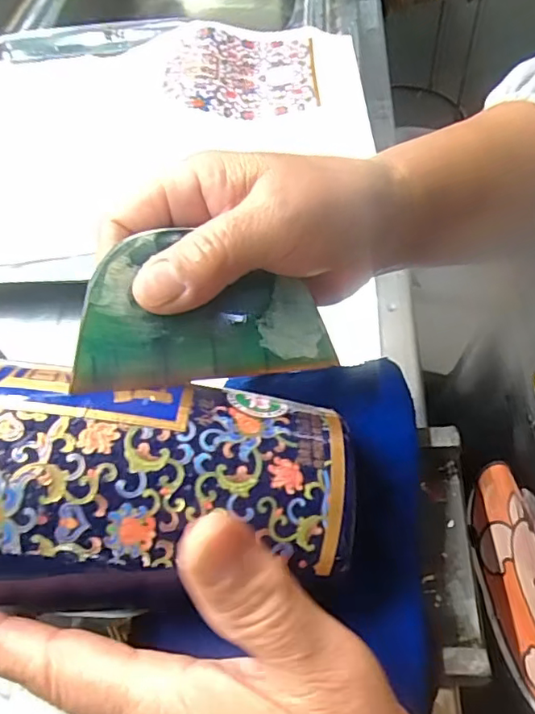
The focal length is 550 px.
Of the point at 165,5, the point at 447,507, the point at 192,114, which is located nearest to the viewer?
the point at 447,507

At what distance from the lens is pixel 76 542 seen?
6.33 inches

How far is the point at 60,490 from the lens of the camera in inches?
6.34

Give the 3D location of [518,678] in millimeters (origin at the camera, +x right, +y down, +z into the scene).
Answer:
(122, 156, 266)

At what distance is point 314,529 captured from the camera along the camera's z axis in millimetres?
171

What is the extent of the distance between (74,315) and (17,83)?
39.6 cm

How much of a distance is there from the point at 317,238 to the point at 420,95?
5.252ft

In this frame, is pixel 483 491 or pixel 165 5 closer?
pixel 483 491

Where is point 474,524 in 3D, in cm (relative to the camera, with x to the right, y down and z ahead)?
(11.1, 9.0, 29.5)

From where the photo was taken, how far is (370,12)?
56.4 cm

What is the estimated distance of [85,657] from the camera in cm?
15.6

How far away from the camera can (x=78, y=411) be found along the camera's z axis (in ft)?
0.57

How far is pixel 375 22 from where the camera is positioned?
0.55m

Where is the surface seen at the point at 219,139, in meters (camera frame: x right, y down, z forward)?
(-0.043, -0.195, 0.493)

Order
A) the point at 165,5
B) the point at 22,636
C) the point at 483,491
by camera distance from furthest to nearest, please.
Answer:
the point at 165,5
the point at 483,491
the point at 22,636

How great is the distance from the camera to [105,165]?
752 mm

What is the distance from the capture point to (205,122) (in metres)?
0.48

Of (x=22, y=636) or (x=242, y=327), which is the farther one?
(x=242, y=327)

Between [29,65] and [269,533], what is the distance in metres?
0.64

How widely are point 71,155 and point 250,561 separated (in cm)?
71.3

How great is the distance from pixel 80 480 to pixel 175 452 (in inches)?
1.13

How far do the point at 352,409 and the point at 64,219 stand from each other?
0.70 meters
